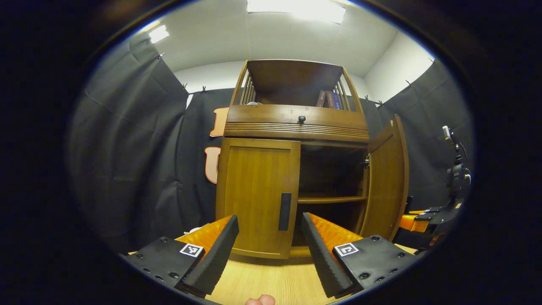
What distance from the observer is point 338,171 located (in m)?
0.732

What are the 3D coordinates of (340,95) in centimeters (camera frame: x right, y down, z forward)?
(42.5, -40.6, 67.1)

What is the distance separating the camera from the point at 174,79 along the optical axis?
81.7 cm

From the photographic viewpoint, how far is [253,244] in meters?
0.395

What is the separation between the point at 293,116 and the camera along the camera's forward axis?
0.481 metres

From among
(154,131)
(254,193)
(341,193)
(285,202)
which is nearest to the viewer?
(285,202)

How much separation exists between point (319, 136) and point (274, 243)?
0.470 metres

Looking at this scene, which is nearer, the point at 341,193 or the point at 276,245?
the point at 276,245

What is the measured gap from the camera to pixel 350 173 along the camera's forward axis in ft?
1.901

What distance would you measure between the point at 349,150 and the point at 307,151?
0.185 m

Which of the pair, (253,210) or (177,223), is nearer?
(253,210)

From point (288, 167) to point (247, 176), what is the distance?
5.59 inches

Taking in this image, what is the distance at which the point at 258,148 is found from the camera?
1.513 ft

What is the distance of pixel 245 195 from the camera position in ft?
1.418

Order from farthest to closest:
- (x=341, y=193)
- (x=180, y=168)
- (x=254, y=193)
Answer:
(x=180, y=168), (x=341, y=193), (x=254, y=193)

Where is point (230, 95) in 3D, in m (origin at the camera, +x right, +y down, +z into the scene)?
(-0.370, -0.633, 1.135)

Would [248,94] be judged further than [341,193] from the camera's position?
Yes

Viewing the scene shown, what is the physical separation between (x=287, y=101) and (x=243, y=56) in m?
2.008

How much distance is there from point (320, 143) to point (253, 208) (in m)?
0.349

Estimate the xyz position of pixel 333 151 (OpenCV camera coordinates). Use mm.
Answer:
(260, -18, 513)

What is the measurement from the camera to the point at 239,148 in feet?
1.528

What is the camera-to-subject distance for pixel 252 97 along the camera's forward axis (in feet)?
2.684

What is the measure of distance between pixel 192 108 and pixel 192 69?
2.016m
